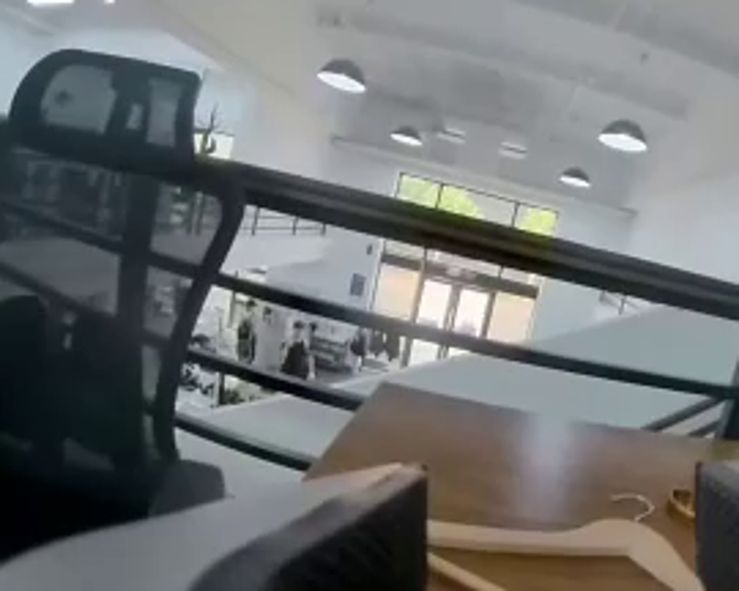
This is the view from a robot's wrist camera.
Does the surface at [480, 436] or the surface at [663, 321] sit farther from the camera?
the surface at [663, 321]
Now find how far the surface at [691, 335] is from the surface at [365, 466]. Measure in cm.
228 centimetres
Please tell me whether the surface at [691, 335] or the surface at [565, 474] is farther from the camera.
the surface at [691, 335]
